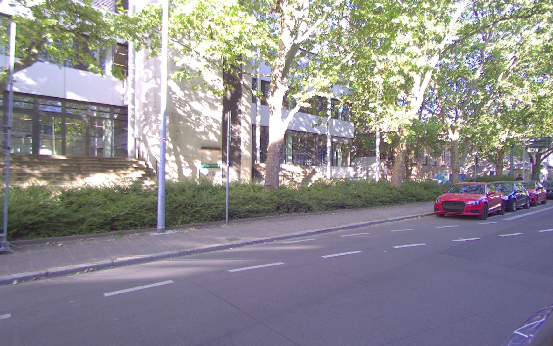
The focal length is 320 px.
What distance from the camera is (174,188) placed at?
32.0 ft

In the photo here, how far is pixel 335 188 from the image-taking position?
14.3 meters

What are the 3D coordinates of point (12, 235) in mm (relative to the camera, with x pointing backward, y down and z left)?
(-6338, 1227, 5394)

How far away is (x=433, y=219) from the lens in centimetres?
1208

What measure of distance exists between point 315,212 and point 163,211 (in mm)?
5901

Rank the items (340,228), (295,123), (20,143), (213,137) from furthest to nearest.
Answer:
(295,123)
(20,143)
(213,137)
(340,228)

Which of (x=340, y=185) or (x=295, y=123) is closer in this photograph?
(x=340, y=185)

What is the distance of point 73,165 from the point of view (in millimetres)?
13446

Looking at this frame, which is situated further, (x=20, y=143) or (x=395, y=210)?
(x=20, y=143)

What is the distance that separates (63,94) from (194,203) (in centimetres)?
1343

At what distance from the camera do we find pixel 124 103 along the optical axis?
19.1m

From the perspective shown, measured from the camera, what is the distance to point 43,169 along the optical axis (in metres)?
12.5

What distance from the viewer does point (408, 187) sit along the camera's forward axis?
17.3 m

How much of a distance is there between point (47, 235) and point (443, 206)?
42.9ft

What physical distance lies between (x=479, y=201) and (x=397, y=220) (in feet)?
10.3

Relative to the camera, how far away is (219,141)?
60.3ft

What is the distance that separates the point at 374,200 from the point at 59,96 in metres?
17.5

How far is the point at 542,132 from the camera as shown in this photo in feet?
132

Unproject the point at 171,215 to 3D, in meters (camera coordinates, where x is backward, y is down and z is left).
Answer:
(-8.66, 1.11, 2.91)

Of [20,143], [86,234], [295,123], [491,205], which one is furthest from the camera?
[295,123]

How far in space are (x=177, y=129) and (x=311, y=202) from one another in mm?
8757

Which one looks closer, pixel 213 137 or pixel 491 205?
pixel 491 205

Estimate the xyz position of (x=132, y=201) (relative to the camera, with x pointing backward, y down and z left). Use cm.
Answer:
(-826, 72, 381)
